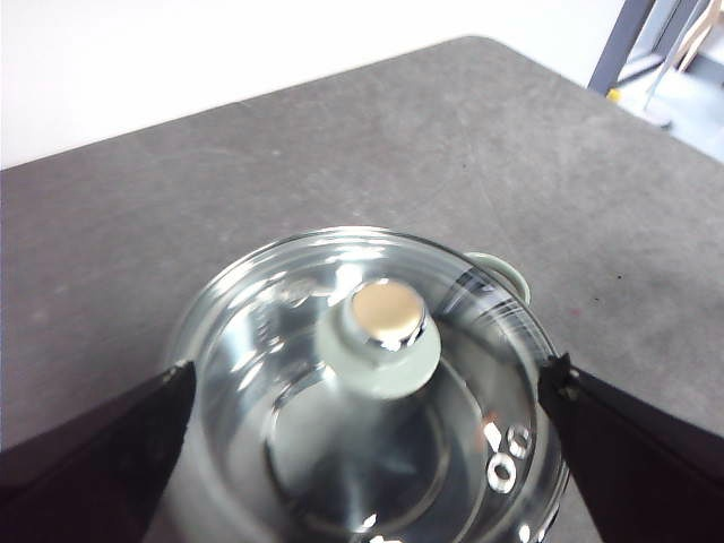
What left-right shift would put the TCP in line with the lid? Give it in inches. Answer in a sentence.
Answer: Measured left/right from the fingertips, the lid sits 1.1 inches left.
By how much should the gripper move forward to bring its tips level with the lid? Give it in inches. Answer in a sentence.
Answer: Depth-wise, along the approach, the lid lies in front of the fingers by 7.9 inches.
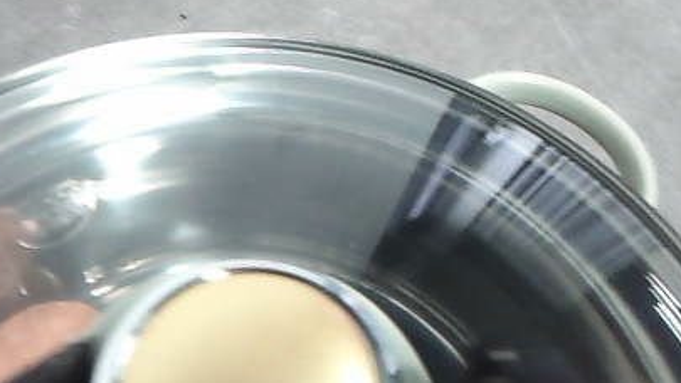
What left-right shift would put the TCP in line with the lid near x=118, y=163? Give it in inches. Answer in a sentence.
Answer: Measured left/right from the fingertips, the lid near x=118, y=163 sits 1.8 inches left.
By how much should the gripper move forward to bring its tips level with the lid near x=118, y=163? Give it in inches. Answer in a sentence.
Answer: Depth-wise, along the approach, the lid near x=118, y=163 lies in front of the fingers by 3.7 inches.
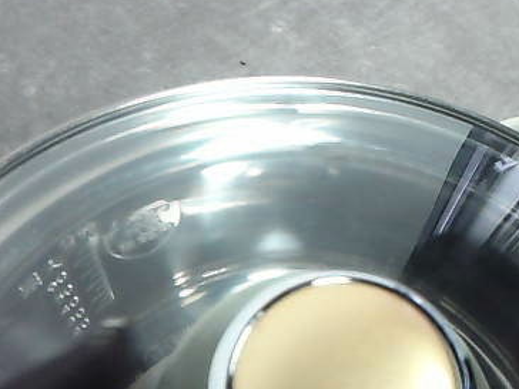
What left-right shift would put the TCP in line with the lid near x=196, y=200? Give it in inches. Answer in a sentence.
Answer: Measured left/right from the fingertips, the lid near x=196, y=200 sits 1.7 inches left.
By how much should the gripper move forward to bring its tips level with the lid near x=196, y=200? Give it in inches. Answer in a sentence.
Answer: Depth-wise, along the approach, the lid near x=196, y=200 lies in front of the fingers by 3.2 inches.
